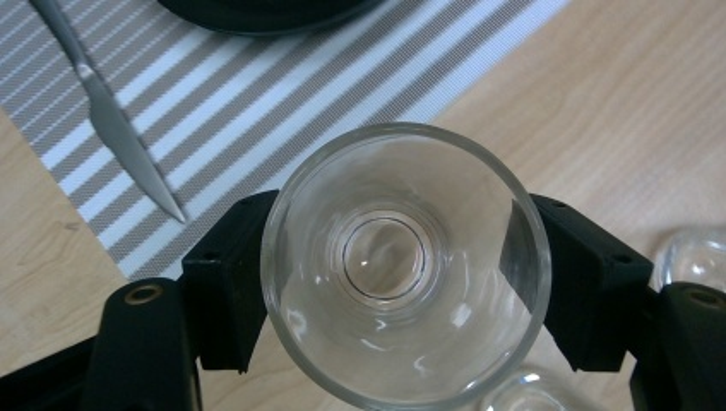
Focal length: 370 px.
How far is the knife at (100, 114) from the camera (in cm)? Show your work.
Real size ≈ 2.2 cm
Edges: (89, 122), (118, 104)
Apparent size = √((118 - 89)² + (122 - 104)²) = 34 px
Distance = focal length × real size / apparent size = 370 × 2.2 / 34 = 23.9 cm
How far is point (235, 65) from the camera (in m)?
0.23
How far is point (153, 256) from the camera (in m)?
0.22
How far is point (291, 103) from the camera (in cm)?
22.8
